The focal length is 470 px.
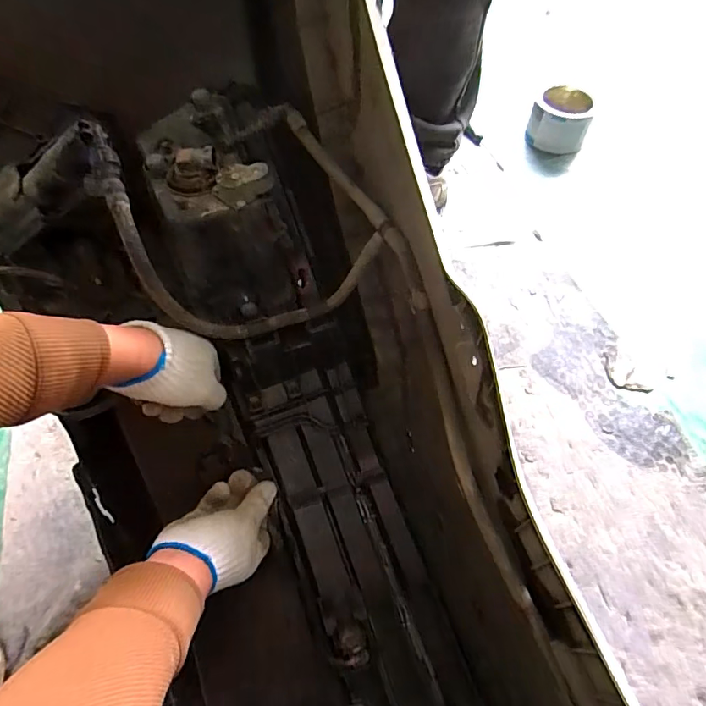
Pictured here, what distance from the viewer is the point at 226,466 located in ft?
1.931

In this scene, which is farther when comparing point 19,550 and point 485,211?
point 485,211

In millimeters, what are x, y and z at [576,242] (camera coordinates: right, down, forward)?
(432, -213, 909)

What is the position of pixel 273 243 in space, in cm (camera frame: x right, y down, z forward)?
(-8.3, -11.5, 49.2)

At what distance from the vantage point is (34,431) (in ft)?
2.245

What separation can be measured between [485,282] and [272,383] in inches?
18.44

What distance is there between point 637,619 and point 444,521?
24.8 cm

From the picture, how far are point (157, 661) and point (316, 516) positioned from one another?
0.243 meters

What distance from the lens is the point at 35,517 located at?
623mm

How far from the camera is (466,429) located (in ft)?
1.393

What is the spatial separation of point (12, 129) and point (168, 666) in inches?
21.11

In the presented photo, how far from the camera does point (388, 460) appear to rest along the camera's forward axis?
61.3cm

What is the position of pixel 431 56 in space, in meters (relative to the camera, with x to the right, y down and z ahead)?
(0.119, -0.449, 0.712)

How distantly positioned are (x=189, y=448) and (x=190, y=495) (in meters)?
0.058

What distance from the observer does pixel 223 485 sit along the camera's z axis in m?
0.530

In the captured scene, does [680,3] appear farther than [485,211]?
Yes

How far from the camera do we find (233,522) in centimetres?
47.4

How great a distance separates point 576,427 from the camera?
68.0cm

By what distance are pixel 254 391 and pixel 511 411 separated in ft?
1.253

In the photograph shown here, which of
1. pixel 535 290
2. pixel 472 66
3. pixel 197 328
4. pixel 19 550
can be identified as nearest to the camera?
pixel 197 328

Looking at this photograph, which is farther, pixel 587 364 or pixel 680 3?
pixel 680 3

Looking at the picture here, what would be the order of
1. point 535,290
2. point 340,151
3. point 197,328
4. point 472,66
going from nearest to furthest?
point 197,328
point 340,151
point 472,66
point 535,290

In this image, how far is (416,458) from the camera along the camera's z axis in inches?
23.38
